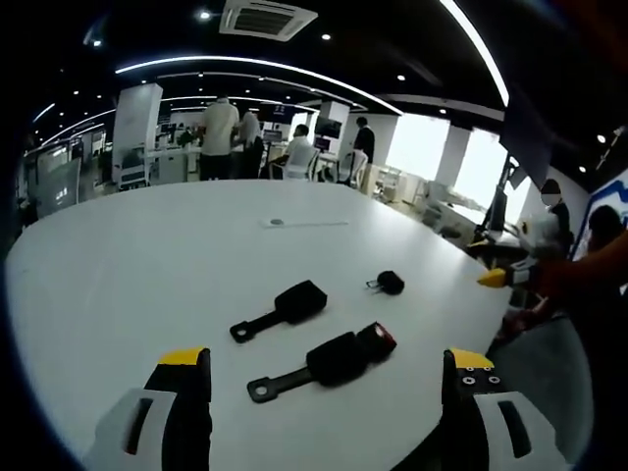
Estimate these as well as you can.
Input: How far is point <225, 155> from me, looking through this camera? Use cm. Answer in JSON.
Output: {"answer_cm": 217.4}
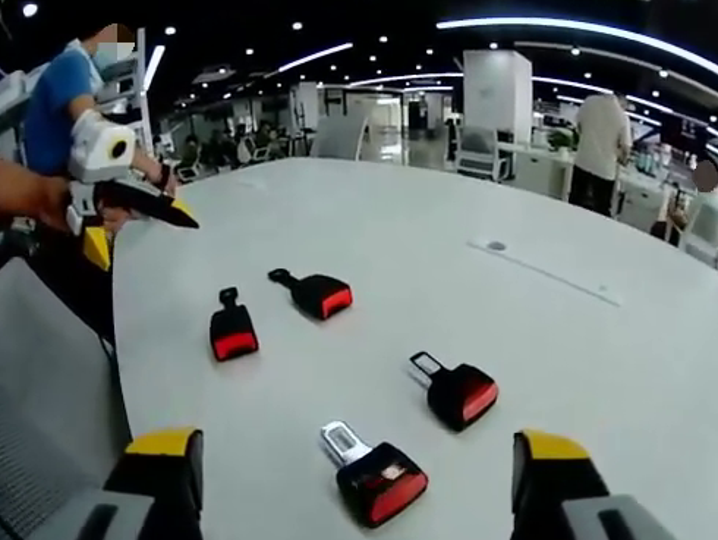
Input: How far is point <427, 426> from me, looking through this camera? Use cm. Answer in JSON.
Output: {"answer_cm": 22.4}
